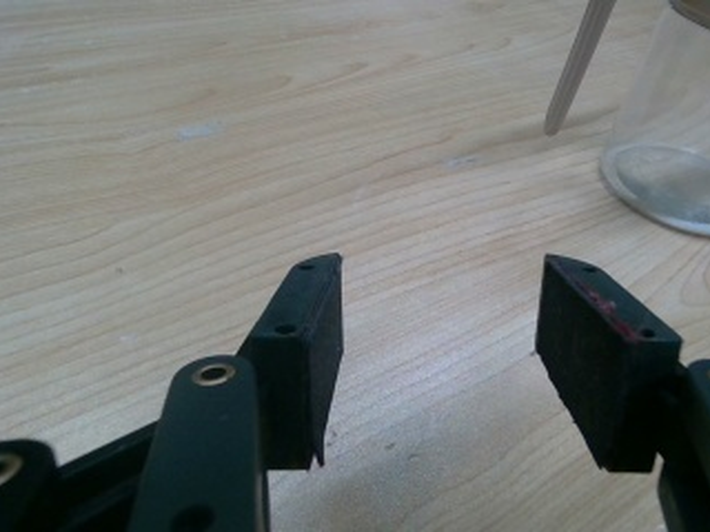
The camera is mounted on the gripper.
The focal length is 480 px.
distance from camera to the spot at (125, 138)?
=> 23 centimeters
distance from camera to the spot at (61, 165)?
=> 22 centimeters
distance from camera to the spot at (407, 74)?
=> 29 centimeters
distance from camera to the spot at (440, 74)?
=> 29 centimeters
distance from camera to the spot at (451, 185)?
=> 21 centimeters
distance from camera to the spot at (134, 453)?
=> 7 centimeters
